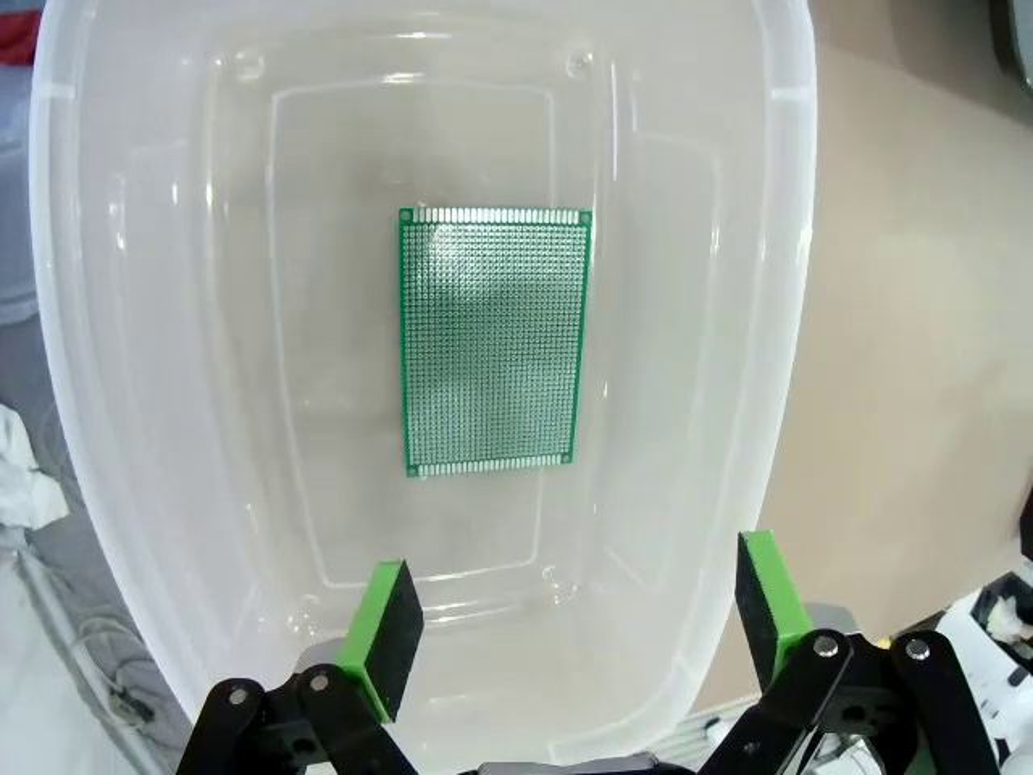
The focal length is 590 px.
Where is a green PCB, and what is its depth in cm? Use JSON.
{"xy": [493, 275], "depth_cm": 24.3}
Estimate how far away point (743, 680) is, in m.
0.419
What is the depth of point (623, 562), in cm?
28.8
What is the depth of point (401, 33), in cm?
19.6
